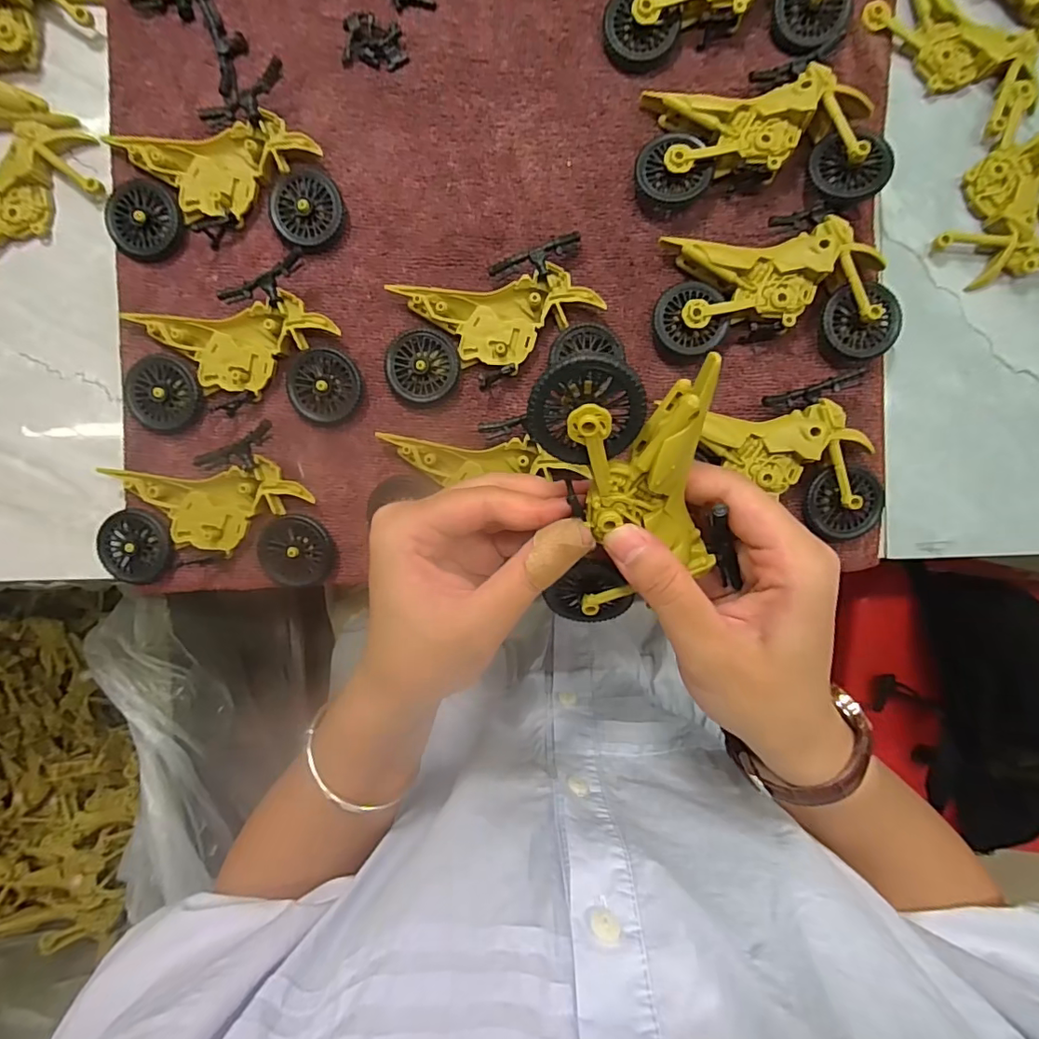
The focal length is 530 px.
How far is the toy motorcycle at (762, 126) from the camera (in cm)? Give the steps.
Endpoints: (634, 163), (892, 157)
Actual size ≈ 12.5 cm
Size in pixels = √((892 − 634)² + (163 − 157)²) = 258 px
Depth = focal length × actual size ÷ size in pixels = 530 × 12.5 ÷ 258 = 25.7 cm
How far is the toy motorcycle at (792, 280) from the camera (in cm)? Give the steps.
Endpoints: (655, 307), (901, 314)
Actual size ≈ 12.1 cm
Size in pixels = √((901 − 655)² + (314 − 307)²) = 246 px
Depth = focal length × actual size ÷ size in pixels = 530 × 12.1 ÷ 246 = 26.1 cm
